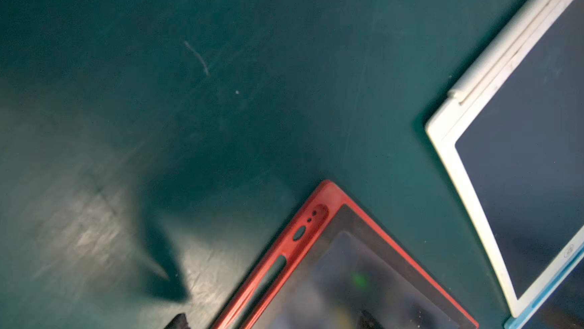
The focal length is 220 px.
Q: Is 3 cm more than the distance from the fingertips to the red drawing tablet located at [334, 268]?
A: No.
